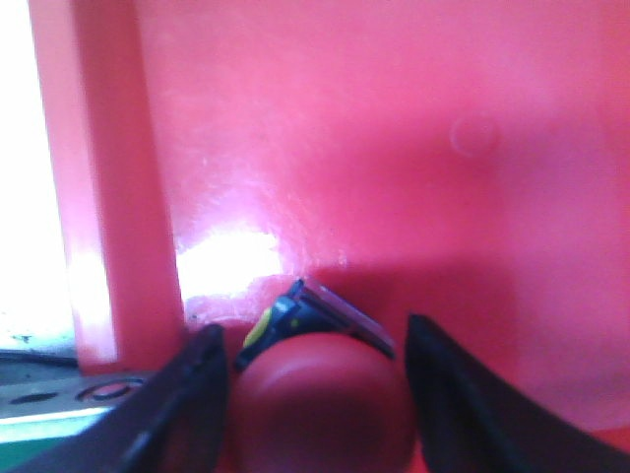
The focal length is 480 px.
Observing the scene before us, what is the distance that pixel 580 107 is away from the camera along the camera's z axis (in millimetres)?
172

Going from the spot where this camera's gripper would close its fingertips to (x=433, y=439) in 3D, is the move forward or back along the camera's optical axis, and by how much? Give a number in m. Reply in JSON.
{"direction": "back", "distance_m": 0.019}

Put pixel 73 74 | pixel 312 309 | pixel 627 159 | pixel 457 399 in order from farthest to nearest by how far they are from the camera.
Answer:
pixel 627 159
pixel 73 74
pixel 312 309
pixel 457 399

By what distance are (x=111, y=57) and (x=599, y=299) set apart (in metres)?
0.187

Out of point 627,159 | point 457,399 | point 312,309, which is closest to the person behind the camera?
point 457,399

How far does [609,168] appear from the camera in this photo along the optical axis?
0.172 m

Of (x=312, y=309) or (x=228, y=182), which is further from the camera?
(x=228, y=182)

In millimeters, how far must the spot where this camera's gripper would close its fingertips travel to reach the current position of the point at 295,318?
12

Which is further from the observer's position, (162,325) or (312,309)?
(162,325)

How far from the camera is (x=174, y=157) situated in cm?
17.6

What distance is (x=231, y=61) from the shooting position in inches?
6.89

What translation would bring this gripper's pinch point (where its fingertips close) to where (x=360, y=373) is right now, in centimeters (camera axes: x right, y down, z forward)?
(0.7, -0.2, -1.8)

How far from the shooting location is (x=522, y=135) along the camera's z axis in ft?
0.567

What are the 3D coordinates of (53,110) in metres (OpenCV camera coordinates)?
(-0.076, -0.034, 0.145)

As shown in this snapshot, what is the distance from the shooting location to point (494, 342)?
0.173 metres

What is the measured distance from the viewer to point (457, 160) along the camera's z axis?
17.4 cm

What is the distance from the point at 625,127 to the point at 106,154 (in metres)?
0.177

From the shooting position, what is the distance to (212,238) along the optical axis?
17.5 cm

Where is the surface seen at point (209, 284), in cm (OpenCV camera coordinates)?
(-3.7, 2.1, 17.5)

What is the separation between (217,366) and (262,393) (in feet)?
0.039

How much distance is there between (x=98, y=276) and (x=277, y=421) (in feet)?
0.262

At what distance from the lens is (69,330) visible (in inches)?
6.97

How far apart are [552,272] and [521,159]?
1.63 inches

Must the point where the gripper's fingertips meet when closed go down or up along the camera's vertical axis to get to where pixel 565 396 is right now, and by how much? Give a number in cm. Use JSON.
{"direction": "down", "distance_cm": 2.8}

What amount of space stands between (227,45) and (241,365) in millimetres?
114

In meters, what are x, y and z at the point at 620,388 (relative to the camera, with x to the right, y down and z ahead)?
(0.108, 0.057, 0.172)

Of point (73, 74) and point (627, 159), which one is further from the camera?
point (627, 159)
